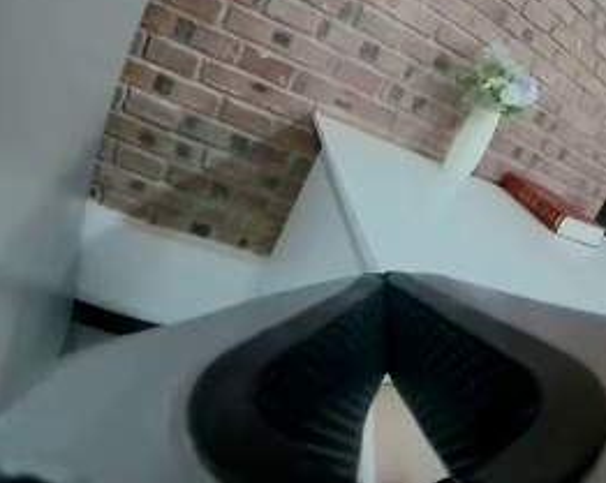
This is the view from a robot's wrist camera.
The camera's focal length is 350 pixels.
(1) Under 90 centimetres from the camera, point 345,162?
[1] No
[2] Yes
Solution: [2]
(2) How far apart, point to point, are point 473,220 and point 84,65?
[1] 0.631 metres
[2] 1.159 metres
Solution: [1]
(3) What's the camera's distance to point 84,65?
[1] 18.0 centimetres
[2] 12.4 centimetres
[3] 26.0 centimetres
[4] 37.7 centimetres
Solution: [4]
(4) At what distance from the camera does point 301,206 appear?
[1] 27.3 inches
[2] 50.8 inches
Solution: [1]
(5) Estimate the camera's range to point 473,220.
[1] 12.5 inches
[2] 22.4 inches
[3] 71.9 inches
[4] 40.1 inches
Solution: [2]
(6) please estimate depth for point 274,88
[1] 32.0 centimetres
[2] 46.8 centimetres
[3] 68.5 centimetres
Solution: [3]
